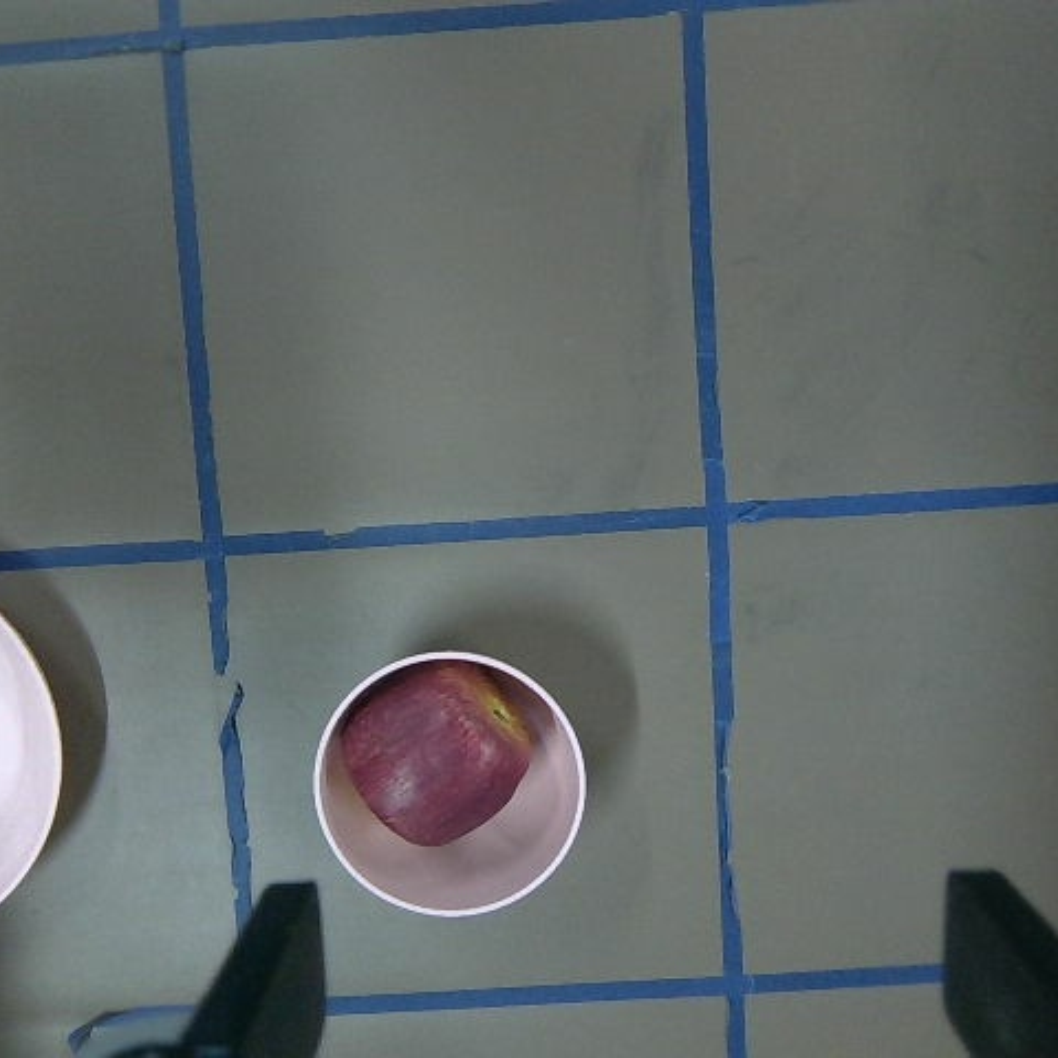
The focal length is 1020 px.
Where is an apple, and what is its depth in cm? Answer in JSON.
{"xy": [437, 743], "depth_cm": 46.4}
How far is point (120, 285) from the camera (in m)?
0.480
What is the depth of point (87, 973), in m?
0.512
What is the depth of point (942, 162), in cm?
47.0
